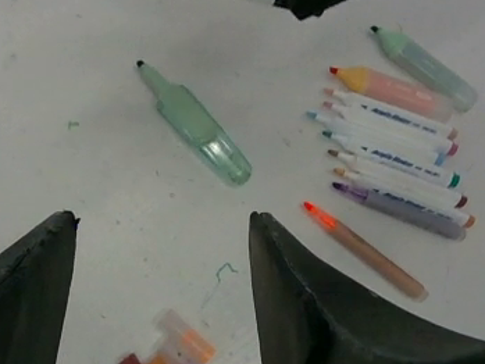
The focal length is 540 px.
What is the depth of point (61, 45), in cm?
40.5
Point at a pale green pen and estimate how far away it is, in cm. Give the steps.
Position in the image: (179, 106)
Edges: (138, 61), (246, 181)
Span in pixels = √((246 - 138)² + (181 - 61)²) = 161 px
Real span ≈ 11.8 cm
Depth = focal length · real span / span in pixels = 540 · 11.8 / 161 = 39.6 cm
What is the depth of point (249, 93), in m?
0.418
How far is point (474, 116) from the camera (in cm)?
44.7
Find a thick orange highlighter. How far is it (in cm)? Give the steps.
Position in the image: (380, 263)
Edges: (303, 204), (424, 297)
Span in pixels = √((424 - 303)² + (297 - 204)²) = 153 px
Real span ≈ 10.6 cm
Depth = focal length · real span / span in pixels = 540 · 10.6 / 153 = 37.4 cm
